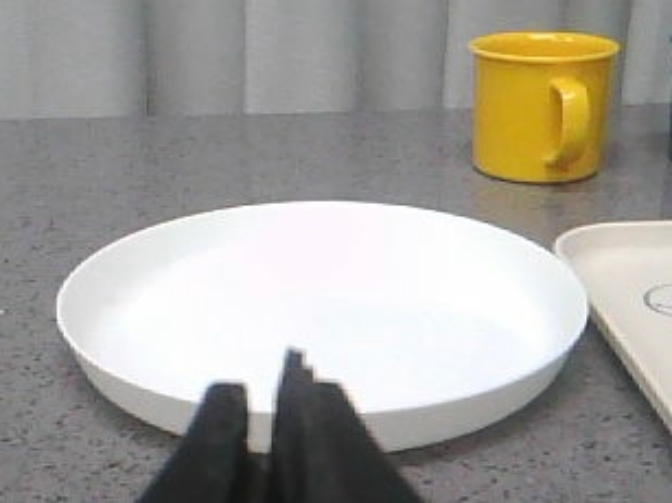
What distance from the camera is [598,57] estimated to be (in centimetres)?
53.9

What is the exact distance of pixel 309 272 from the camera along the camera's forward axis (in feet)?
1.467

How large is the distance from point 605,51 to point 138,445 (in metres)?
0.362

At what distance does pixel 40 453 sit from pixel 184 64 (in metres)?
0.442

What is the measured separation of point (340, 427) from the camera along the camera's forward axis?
4.15 inches

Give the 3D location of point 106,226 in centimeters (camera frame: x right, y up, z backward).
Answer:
(-11.1, 1.2, -51.3)

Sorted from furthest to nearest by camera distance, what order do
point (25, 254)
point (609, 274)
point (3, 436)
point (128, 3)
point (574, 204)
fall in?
point (128, 3) → point (574, 204) → point (25, 254) → point (609, 274) → point (3, 436)

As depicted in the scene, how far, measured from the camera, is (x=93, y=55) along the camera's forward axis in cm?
69.6

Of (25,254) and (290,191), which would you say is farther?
(290,191)

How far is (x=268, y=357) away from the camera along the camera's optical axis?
376mm

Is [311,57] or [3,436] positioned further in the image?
[311,57]

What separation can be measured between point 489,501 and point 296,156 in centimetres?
35.8

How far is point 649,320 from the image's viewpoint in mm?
400

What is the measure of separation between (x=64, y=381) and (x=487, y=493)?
0.148 meters

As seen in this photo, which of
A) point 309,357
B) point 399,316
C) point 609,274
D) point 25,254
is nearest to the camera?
point 309,357

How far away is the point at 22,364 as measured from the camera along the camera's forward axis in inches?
14.67

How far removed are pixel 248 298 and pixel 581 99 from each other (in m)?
0.208

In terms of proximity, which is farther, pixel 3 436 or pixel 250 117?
pixel 250 117

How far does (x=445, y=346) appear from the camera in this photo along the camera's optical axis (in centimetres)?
38.3

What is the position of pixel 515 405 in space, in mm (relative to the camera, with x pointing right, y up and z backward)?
(54, -46, -328)

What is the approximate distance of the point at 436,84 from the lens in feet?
2.402

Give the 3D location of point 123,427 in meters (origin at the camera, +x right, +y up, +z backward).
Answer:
(-0.066, -0.054, -0.331)

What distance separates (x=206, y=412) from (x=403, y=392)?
0.789 feet
